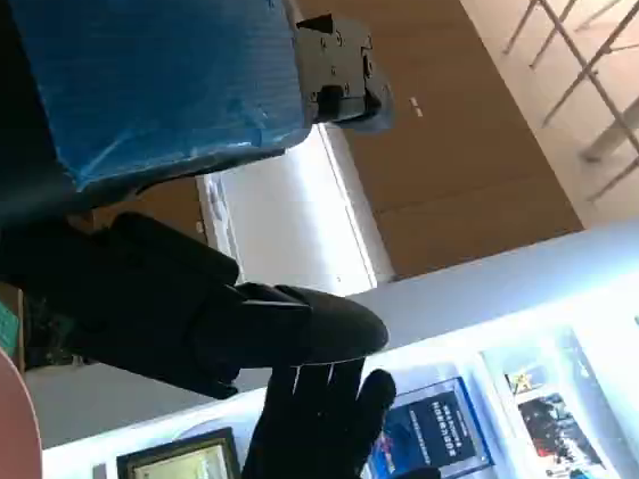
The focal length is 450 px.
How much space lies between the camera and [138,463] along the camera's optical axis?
38.42 inches

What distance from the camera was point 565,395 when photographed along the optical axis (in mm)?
1090

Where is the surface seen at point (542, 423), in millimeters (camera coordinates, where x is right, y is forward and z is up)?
(533, 1061, -441)

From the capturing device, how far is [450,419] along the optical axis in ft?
3.521

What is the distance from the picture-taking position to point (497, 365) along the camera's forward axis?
43.86 inches

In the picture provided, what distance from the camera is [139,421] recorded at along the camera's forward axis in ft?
3.130

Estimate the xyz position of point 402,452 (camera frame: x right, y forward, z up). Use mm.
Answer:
(195, 1045, -501)

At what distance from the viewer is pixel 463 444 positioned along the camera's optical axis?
1.050m

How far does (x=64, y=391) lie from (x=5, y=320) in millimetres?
568

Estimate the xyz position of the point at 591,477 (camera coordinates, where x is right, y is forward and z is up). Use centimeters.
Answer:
(62.3, 101.6, -54.5)

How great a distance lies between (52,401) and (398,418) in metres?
0.790

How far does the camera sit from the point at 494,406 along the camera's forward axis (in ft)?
3.540

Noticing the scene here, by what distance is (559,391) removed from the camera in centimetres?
109.4

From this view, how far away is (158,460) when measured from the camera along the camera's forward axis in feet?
3.232

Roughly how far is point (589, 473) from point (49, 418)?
47.98 inches
